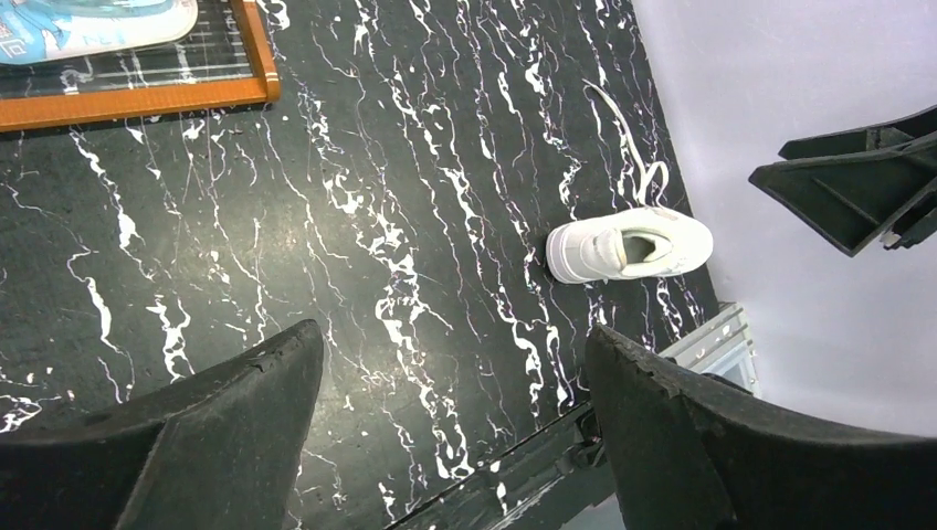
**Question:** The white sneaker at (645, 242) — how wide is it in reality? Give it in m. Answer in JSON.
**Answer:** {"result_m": 0.082}

